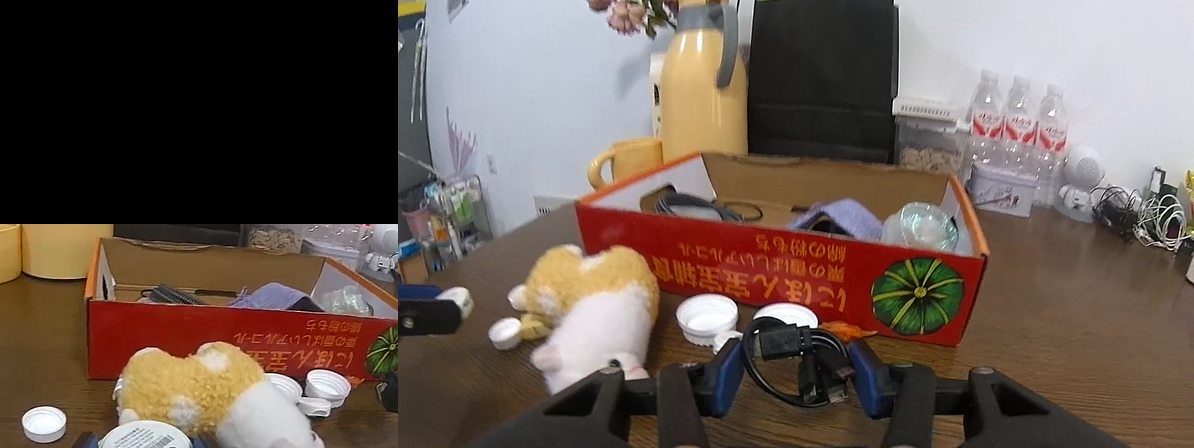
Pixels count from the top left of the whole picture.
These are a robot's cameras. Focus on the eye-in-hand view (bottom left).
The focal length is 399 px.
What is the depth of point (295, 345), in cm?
32.5
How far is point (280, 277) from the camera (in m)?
0.536
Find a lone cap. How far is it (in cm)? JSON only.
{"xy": [43, 424], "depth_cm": 25.9}
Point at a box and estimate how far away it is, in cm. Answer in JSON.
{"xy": [256, 339], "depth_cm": 31.9}
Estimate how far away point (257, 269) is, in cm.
52.9
